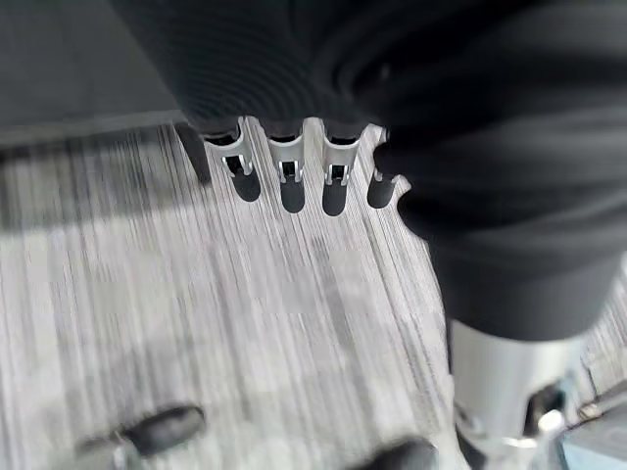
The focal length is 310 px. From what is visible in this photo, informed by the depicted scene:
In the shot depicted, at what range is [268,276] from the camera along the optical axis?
0.651m

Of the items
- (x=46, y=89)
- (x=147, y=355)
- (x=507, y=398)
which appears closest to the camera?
(x=507, y=398)

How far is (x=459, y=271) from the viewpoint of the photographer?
6.5cm

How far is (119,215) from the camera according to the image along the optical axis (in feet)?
2.062

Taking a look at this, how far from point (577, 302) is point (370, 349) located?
2.065 ft

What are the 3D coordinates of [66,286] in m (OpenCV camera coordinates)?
(-0.479, 0.064, 0.579)

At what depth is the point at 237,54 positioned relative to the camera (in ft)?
0.217

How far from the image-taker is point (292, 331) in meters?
0.633

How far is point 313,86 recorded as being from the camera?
72 millimetres

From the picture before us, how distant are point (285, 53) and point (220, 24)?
13 millimetres

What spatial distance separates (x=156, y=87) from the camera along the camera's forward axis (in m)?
0.295

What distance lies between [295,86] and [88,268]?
2.250 ft

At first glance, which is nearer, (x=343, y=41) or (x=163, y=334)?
(x=343, y=41)

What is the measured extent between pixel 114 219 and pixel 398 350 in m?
0.653

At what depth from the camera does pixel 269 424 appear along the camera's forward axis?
586mm

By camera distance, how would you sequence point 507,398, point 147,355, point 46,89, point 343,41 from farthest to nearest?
1. point 147,355
2. point 46,89
3. point 507,398
4. point 343,41

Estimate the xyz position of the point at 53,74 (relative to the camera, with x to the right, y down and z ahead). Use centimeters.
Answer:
(-22.3, -14.9, 25.4)

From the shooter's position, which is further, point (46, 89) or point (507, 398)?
point (46, 89)

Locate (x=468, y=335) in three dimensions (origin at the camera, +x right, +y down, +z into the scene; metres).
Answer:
(0.036, 0.020, 0.074)

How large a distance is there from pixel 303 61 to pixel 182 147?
0.725m

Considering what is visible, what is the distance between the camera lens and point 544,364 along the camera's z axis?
70 millimetres

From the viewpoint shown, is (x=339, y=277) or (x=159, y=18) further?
(x=339, y=277)

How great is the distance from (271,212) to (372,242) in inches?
9.57
